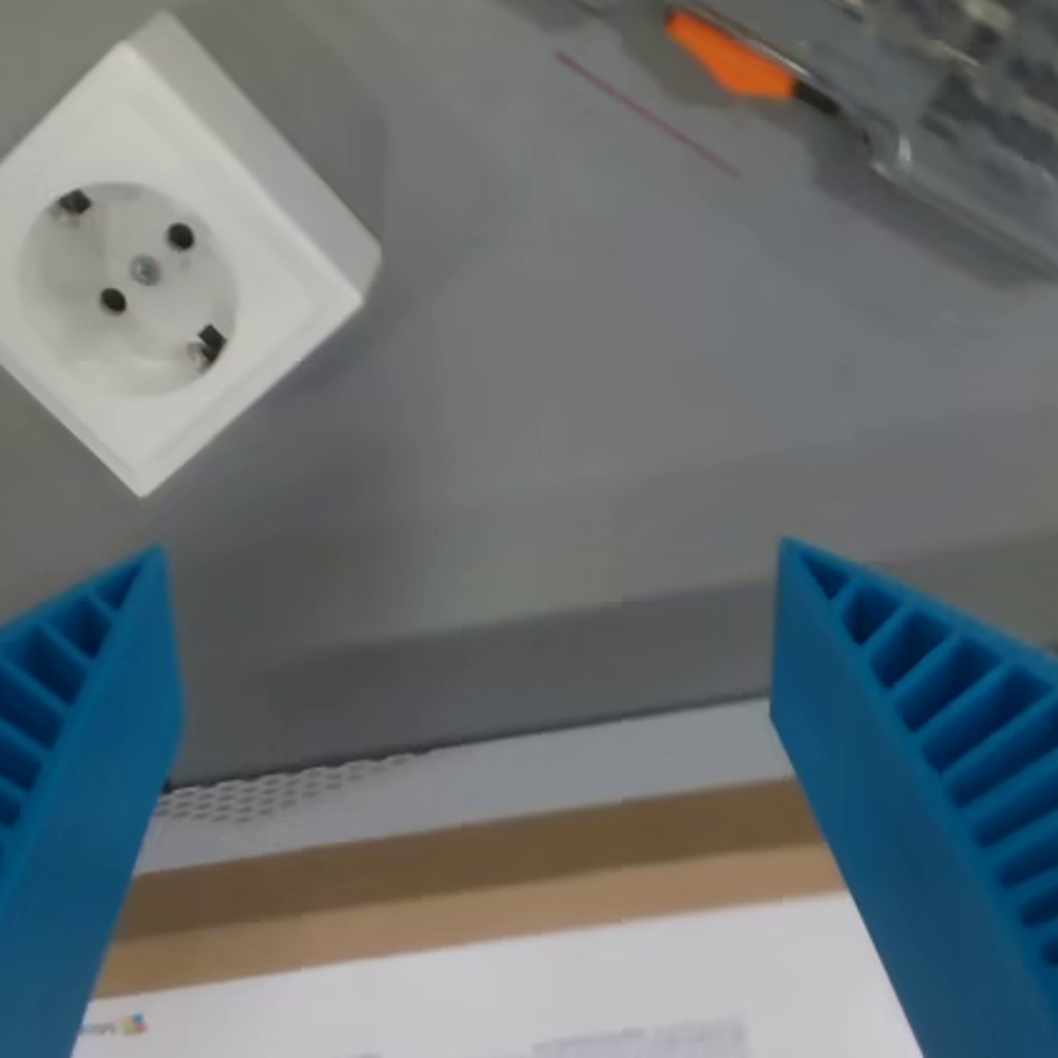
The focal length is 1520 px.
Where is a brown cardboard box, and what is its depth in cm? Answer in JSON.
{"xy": [580, 868], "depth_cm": 32.0}
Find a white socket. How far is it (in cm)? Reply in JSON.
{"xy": [146, 304], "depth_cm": 29.5}
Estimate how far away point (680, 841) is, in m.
0.323
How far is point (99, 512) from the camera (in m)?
0.348
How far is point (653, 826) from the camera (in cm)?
32.9
